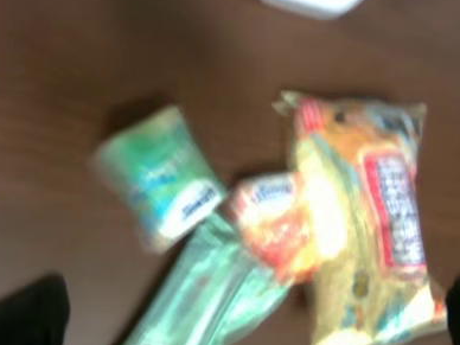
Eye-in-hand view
Looking down the gripper's axis, how far ahead of the tips is the snack bag seen at <151, 164>?
A) 293 millimetres
B) 637 millimetres
C) 135 millimetres
Answer: C) 135 millimetres
what sideways move puts the gripper in line with the snack bag seen at <151, 164>?
A) left by 62 millimetres
B) right by 62 millimetres
Answer: A) left by 62 millimetres
